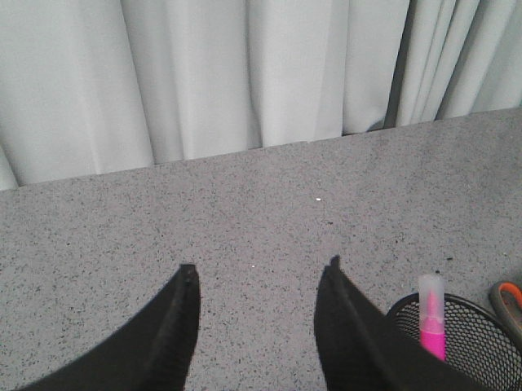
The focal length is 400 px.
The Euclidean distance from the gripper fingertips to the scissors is 37.5 cm.
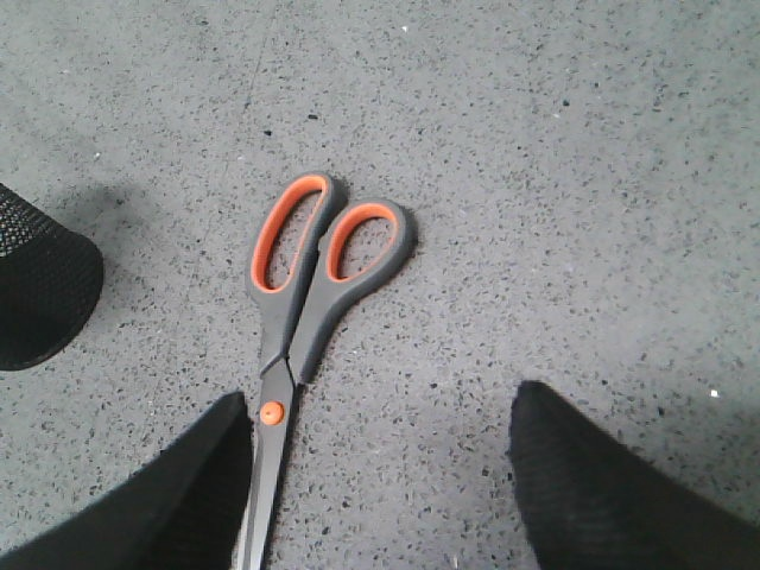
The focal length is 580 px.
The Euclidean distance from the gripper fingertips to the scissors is 15.4 cm.
